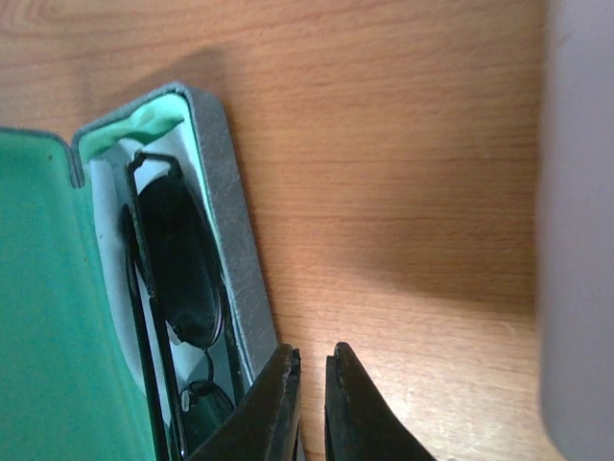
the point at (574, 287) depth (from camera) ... 9.2 cm
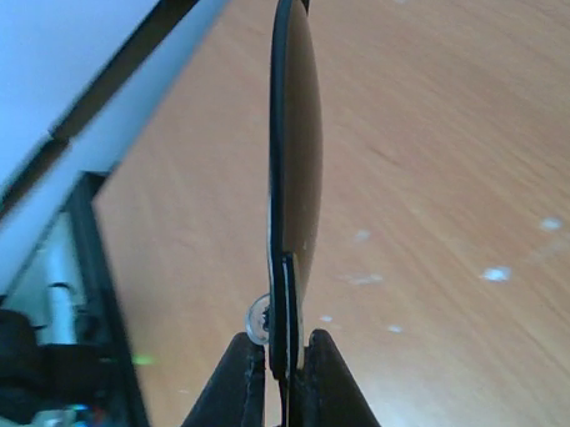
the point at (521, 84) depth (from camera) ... 28.5 cm
